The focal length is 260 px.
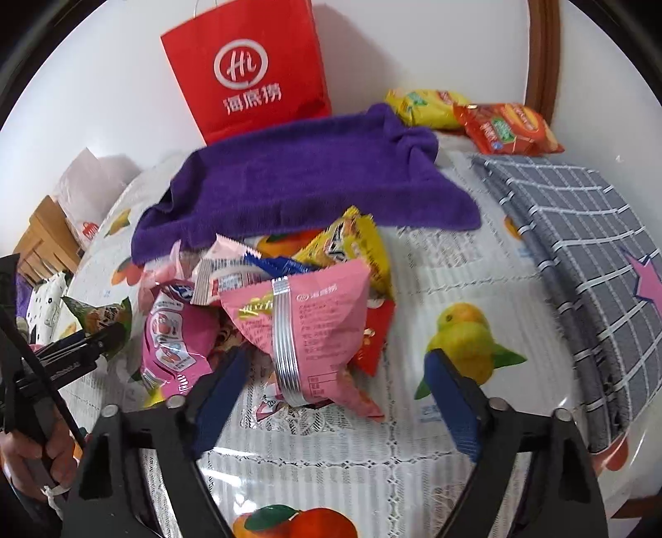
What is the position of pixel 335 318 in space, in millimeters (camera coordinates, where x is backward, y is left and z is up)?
(-111, 0, -16)

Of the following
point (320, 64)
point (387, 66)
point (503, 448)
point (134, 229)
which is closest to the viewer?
point (503, 448)

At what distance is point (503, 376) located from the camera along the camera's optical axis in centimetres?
13.6

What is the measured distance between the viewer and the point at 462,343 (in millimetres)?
156

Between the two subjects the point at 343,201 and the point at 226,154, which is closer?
the point at 343,201

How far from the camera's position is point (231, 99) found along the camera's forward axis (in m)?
0.30

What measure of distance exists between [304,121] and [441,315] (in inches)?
13.07

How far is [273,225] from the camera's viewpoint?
0.23m

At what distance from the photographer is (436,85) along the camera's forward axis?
0.37 metres

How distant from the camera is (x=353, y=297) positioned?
114 millimetres

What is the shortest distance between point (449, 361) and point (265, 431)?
0.399ft

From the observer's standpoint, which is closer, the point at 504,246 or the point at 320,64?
the point at 504,246

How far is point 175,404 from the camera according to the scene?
0.212ft

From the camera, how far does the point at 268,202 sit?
0.21m

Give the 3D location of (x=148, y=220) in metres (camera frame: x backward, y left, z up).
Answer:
(-0.245, 0.232, 0.077)

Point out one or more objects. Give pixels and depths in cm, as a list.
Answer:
- pink packet (307, 327): 10.9 cm

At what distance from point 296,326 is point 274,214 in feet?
0.47

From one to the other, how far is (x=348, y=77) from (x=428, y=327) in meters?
0.47
